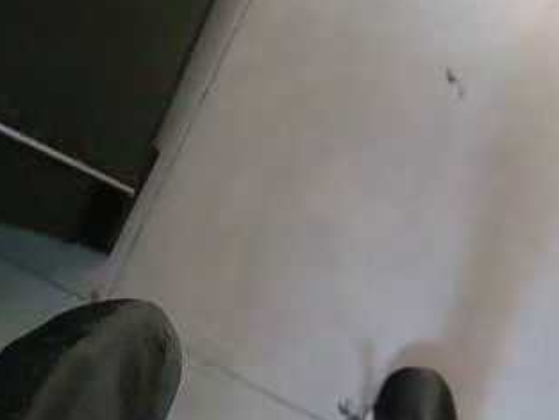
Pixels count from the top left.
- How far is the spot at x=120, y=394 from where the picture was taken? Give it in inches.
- 3.3 in.
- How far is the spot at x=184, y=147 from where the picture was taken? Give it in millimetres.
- 704 mm.
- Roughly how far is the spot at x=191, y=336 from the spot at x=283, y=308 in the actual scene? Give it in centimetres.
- 9.1 cm.
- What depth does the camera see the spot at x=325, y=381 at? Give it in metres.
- 0.634 m.
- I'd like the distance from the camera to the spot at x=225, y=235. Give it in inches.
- 26.7 in.
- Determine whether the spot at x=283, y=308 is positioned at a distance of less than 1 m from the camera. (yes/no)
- Yes.
